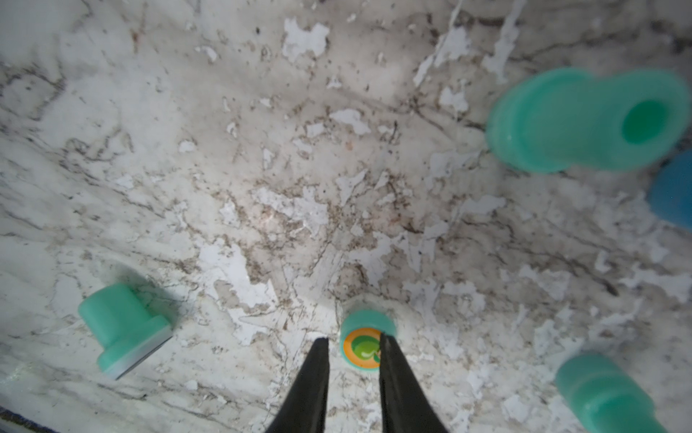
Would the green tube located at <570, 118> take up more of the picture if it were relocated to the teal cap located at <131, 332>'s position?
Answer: no
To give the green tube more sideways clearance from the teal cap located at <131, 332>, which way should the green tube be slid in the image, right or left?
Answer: right
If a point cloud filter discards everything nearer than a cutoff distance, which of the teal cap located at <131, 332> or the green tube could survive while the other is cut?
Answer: the teal cap
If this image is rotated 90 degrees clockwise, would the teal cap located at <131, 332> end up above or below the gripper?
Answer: above
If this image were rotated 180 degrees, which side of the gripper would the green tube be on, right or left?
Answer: left
